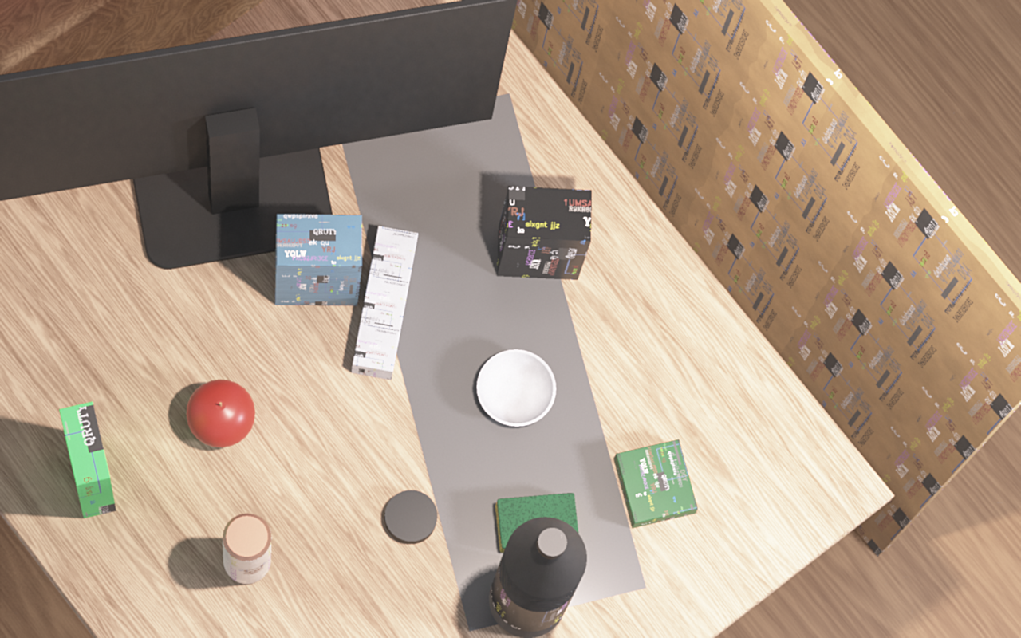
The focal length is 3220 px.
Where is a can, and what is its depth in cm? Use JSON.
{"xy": [246, 548], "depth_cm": 348.5}
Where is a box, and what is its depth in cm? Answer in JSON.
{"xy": [384, 303], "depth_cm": 367.2}
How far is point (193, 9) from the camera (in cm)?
406.9
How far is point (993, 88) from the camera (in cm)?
464.3
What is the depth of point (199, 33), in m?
4.164
